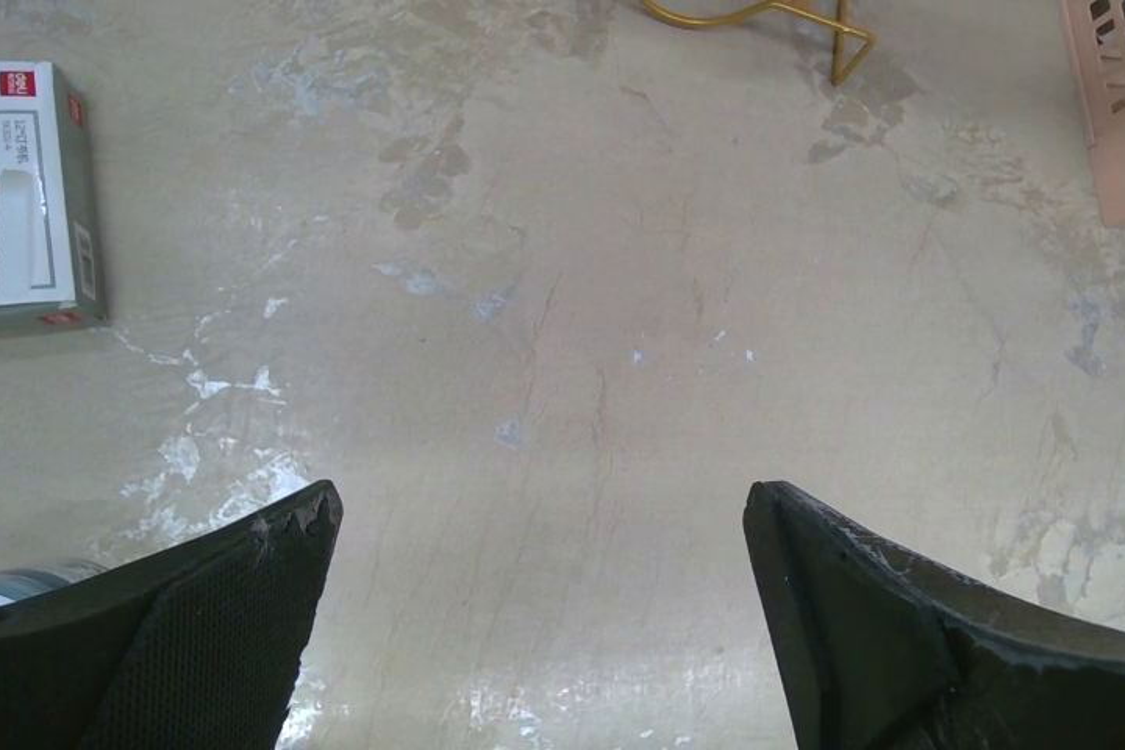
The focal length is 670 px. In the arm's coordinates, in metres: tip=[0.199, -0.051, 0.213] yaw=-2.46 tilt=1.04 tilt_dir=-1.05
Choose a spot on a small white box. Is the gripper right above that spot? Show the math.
Small white box: pixel (5, 196)
Going straight down, the gripper lands at: (466, 502)
Offset right in the picture ≈ -0.199 m
Offset up in the picture ≈ 0.123 m
Picture right, in the arm's axes = (cos(yaw), sin(yaw)) = (cos(-2.46), sin(-2.46)) = (-0.777, -0.630)
Picture up, in the arm's axes = (-sin(yaw), cos(yaw)) = (0.630, -0.777)
Move = offset right × picture right + offset up × picture up = -0.199 × (-0.777, -0.630) + 0.123 × (0.630, -0.777) = (0.232, 0.030) m
New position = tip + move = (0.199, -0.051) + (0.232, 0.030) = (0.431, -0.021) m
Distance to move = √(0.232² + 0.030²) = 0.234 m
Lined up (within 0.02 m)? 0.234 ≥ 0.02, so no
